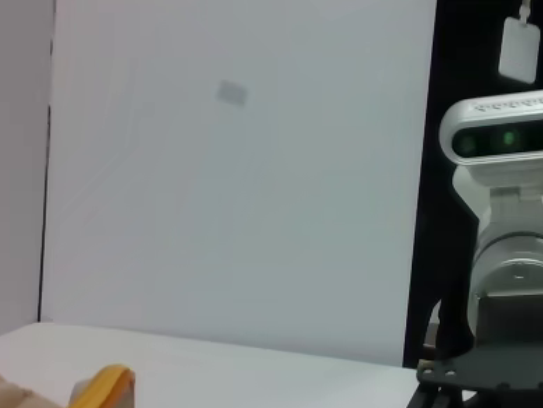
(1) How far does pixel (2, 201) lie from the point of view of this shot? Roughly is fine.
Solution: 874mm
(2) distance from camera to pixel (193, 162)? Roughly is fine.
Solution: 924mm
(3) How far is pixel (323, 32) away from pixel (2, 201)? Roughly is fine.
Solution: 368mm
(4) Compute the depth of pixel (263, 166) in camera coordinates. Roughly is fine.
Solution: 907mm
